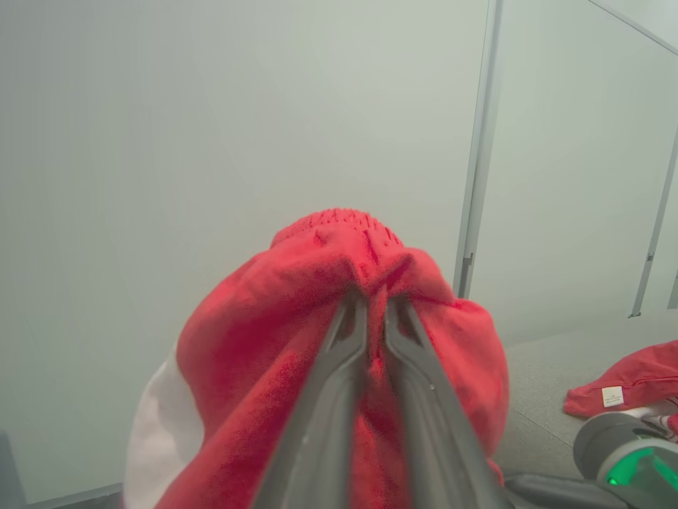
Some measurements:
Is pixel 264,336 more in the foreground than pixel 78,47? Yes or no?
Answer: Yes.
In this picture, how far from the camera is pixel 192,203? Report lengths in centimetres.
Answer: 62.4
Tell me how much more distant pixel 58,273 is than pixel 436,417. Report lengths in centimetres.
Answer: 50.8
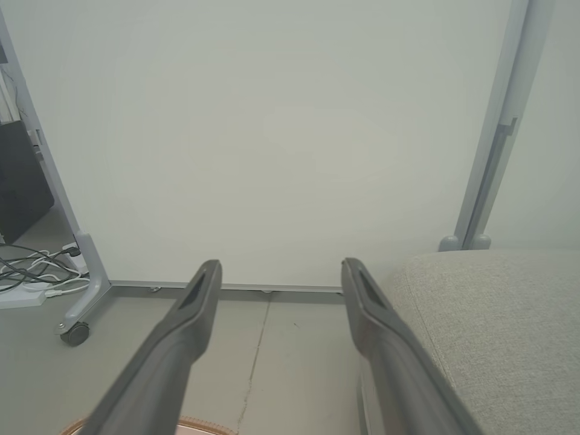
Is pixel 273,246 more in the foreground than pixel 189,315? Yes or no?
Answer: No.
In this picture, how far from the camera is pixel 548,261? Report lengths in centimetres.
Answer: 39.6
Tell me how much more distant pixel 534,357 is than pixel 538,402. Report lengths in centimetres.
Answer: 3.5
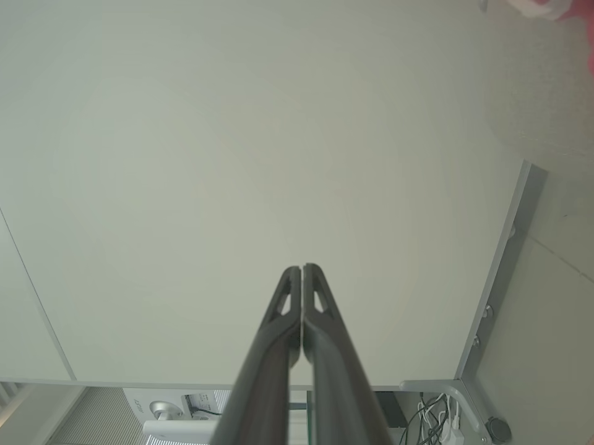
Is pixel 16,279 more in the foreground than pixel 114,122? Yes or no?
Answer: No.
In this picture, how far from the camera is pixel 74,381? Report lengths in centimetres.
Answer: 88.2
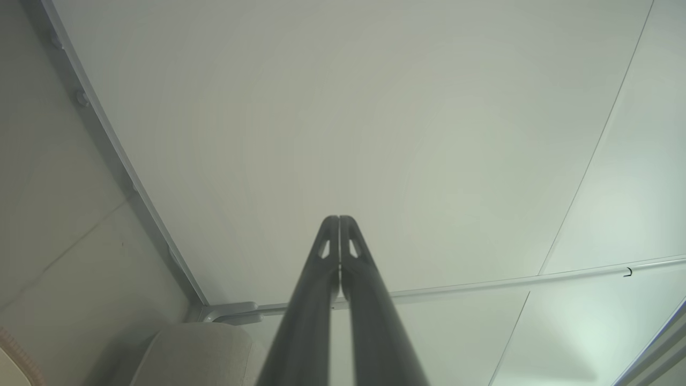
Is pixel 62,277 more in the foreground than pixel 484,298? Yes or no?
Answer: Yes.
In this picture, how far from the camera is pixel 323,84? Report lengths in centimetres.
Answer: 53.6
